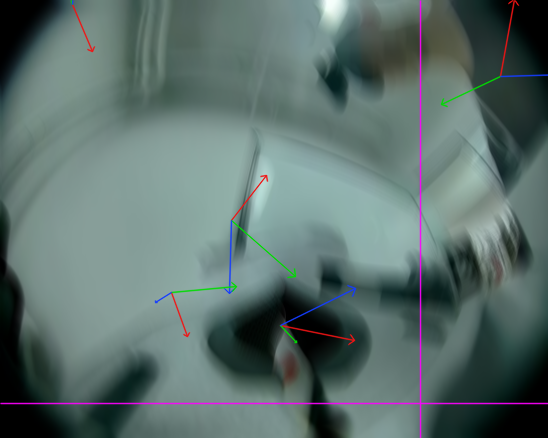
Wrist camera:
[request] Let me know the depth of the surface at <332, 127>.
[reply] 1899 millimeters.
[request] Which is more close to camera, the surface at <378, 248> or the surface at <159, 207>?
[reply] The surface at <378, 248>.
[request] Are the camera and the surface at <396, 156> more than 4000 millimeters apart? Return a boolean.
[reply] False
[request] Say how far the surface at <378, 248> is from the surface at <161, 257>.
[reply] 805 millimeters.
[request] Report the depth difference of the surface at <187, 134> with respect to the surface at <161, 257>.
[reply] 457 millimeters.
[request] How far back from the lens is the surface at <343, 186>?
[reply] 469 millimeters.
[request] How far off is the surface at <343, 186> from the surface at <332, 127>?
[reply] 2136 millimeters.
